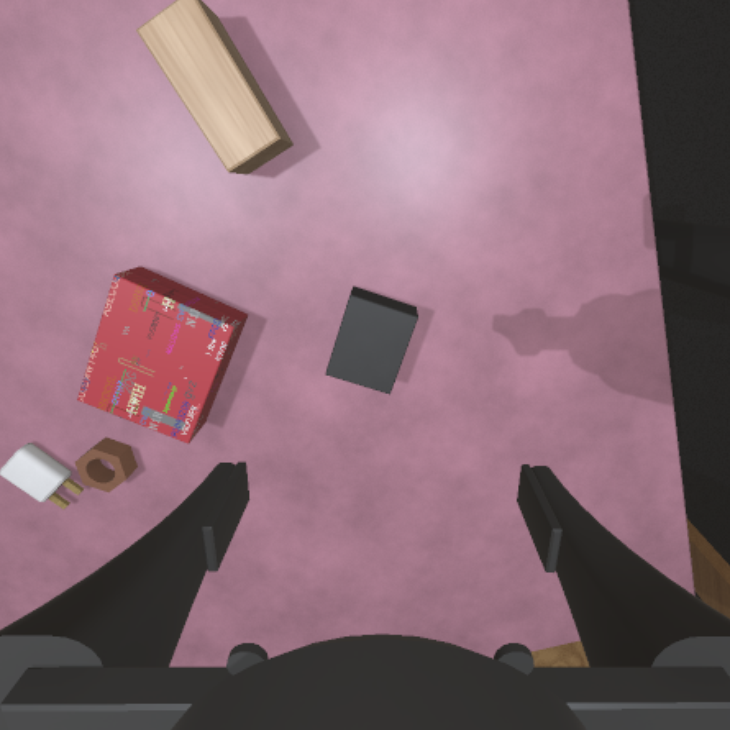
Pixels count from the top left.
Question: How far in front of the tool tip does the nut sit along the approach axis, ignoring sideways offset?
A) 10.2 inches B) 14.5 inches C) 29.4 inches D) 20.7 inches
Answer: A

Question: How far in front of the tool tip does the point at 479,2 sit along the approach axis, ignoring sideways offset?
A) 5.7 inches B) 10.6 inches C) 3.1 inches
Answer: B

Question: How far in front of the tool tip does the block located at 215,84 sit along the approach axis, ignoring sideways offset?
A) 2.2 inches B) 8.7 inches C) 4.4 inches D) 1.1 inches
Answer: B

Question: How far in front of the tool tip does the box located at 159,353 sit along the approach axis, ignoring sideways offset?
A) 6.2 inches B) 9.0 inches
Answer: B

